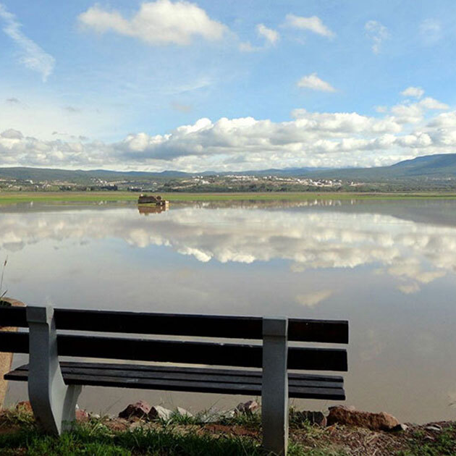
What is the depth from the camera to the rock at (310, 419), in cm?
469.5
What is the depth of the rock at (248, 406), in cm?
530.5
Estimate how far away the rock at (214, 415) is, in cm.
475.0
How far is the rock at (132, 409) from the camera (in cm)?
530.5
